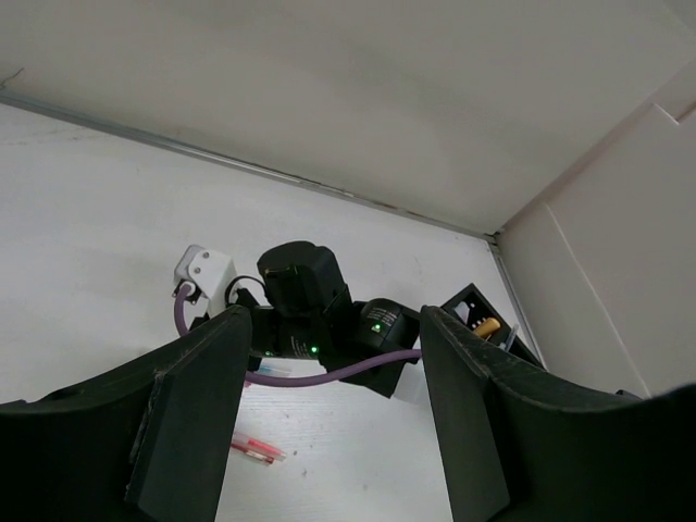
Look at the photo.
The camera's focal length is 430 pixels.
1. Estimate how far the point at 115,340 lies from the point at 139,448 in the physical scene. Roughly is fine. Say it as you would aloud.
Twenty inches.
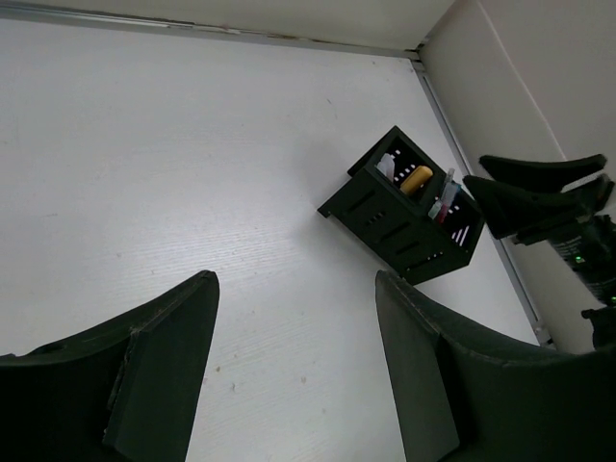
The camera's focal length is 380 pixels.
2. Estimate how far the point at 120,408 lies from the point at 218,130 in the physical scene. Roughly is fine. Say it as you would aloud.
Twenty inches.
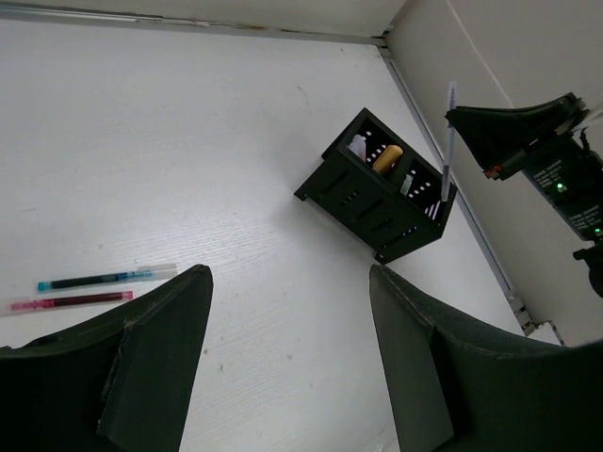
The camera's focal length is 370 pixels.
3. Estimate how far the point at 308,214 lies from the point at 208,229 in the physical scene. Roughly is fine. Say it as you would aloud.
Six inches.
